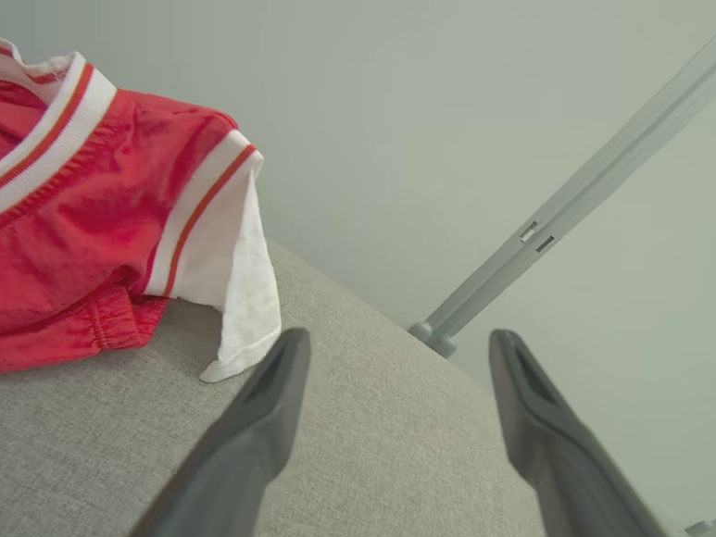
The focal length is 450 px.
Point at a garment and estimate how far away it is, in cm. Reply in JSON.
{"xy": [24, 200], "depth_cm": 16.7}
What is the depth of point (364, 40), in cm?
54.2
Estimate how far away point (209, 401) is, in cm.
23.6
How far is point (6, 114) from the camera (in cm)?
16.8
